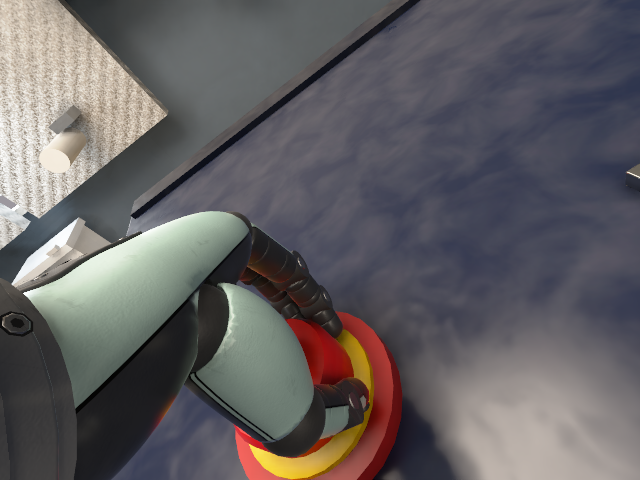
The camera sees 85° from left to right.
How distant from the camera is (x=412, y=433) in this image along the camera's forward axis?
0.16 metres

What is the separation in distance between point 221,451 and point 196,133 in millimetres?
1956

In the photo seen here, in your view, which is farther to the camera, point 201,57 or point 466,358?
point 201,57

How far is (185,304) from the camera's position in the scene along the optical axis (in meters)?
0.08

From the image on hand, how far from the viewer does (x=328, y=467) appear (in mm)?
158

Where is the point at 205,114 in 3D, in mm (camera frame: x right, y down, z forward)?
(-617, -676, 1880)

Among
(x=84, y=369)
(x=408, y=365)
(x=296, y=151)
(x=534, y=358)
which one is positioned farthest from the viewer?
(x=296, y=151)

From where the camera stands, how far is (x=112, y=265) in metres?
0.07

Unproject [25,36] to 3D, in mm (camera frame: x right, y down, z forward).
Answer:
(-1149, -794, 1362)

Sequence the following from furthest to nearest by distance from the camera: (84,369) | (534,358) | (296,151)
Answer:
(296,151)
(534,358)
(84,369)

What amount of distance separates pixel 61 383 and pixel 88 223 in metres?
2.39

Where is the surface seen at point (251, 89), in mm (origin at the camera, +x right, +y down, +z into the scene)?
(-367, -807, 1873)

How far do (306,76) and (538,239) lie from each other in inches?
17.31

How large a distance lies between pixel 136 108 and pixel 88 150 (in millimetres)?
313

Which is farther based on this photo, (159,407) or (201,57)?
(201,57)

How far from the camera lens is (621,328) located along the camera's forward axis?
0.479 ft

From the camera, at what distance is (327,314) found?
185 millimetres

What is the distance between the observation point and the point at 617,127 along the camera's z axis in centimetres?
20.5

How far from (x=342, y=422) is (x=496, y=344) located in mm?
89

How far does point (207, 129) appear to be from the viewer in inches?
75.87

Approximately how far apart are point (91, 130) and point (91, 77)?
0.23 metres

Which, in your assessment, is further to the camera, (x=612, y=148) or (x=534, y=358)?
(x=612, y=148)

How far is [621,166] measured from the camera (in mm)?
189
